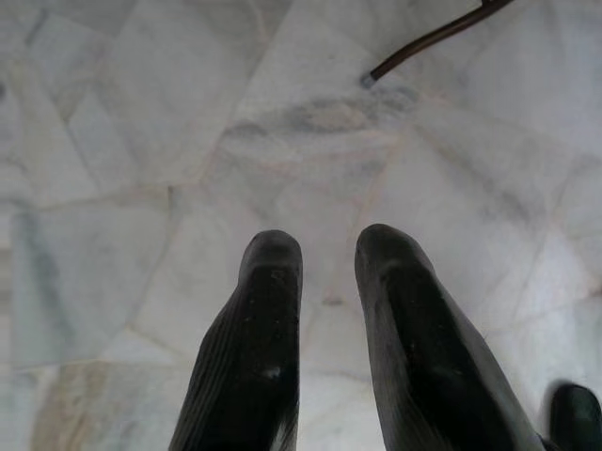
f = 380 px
Input: Would you say point x=205, y=33 sits under 380 mm away from the camera? True or false?
Output: False.
Input: Give me the range from the camera to the pale marble floor at x=140, y=122.
Output: 821 mm.
Input: What depth would a depth sensor at the camera report for point x=573, y=338?
Output: 623 mm.
Input: camera to point x=534, y=239 distance pls
Output: 657 mm.
Input: Is point x=32, y=112 further back in the scene than point x=589, y=330? True or false?
Output: True.
